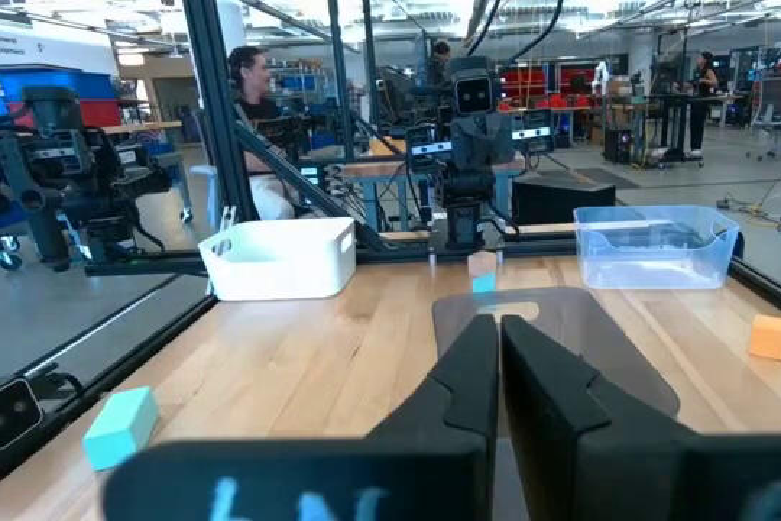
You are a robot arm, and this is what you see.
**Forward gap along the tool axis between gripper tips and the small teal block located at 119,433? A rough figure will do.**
The small teal block located at 119,433 is 0.19 metres ahead.

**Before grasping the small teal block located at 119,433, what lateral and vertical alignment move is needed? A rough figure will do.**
Jog 0.27 metres to the left and 0.20 metres down.

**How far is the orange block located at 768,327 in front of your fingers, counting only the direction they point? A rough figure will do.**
Around 0.30 metres to go.

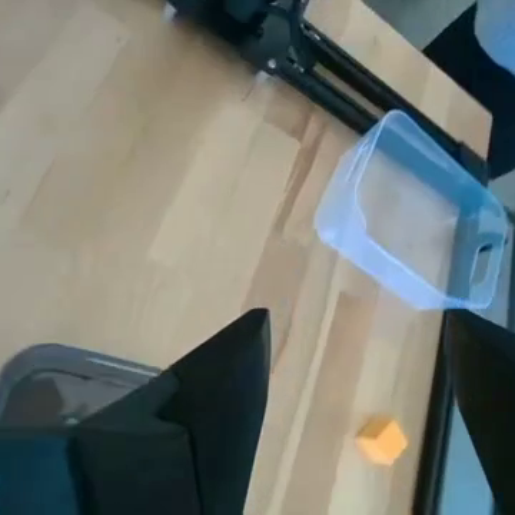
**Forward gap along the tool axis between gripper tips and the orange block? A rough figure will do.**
The orange block is 0.25 metres ahead.

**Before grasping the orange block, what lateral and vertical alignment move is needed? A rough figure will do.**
Jog 0.06 metres to the right and 0.26 metres down.

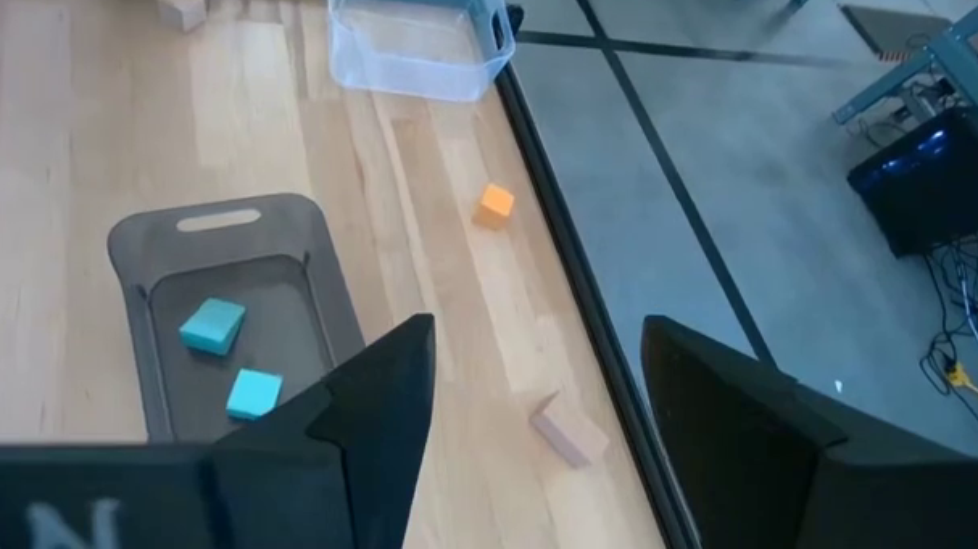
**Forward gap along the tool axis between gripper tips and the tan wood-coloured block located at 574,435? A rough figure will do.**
The tan wood-coloured block located at 574,435 is 0.27 metres ahead.

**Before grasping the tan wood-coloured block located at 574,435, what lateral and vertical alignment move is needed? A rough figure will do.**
Jog 0.07 metres to the right and 0.25 metres down.

